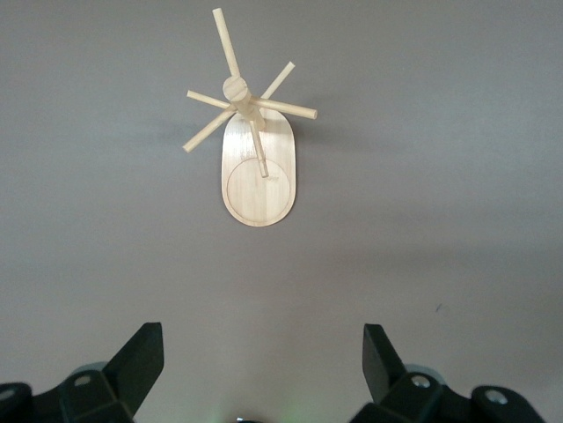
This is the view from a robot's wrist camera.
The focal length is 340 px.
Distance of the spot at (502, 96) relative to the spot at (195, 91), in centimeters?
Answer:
56 centimeters.
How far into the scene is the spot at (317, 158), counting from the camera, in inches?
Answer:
25 inches.
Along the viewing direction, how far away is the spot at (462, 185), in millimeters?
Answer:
642 millimeters.
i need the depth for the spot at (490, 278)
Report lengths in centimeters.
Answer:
66 centimeters.
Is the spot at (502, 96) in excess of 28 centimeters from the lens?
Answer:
Yes.
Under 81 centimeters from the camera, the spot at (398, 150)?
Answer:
Yes.
